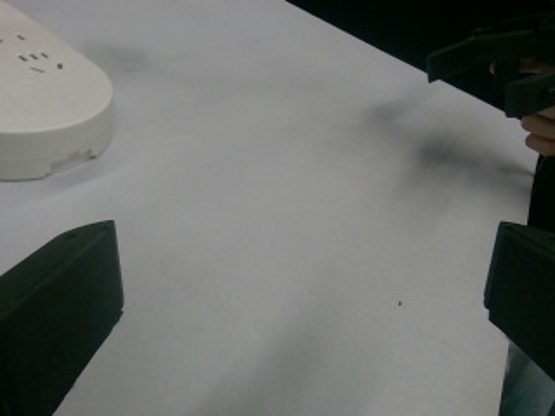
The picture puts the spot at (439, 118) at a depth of 43.1 cm.
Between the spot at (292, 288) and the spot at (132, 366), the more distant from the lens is the spot at (292, 288).
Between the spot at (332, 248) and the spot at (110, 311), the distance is 16.4 cm.
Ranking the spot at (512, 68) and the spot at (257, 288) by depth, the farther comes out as the spot at (512, 68).
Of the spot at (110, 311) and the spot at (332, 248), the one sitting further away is the spot at (332, 248).
